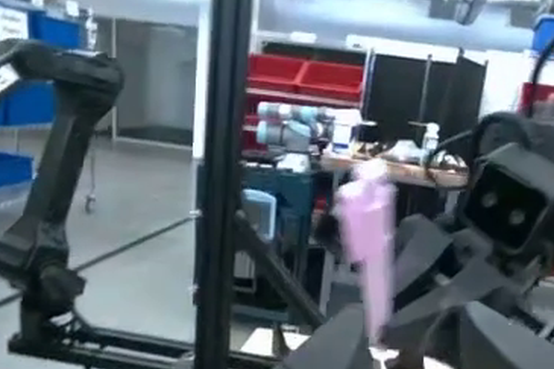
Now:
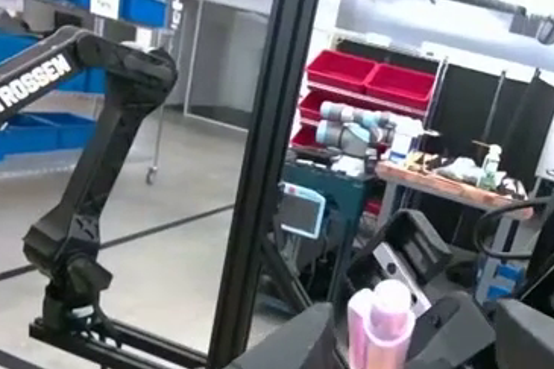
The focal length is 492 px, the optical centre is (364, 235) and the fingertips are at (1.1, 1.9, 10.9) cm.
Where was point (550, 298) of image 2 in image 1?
[481, 199]
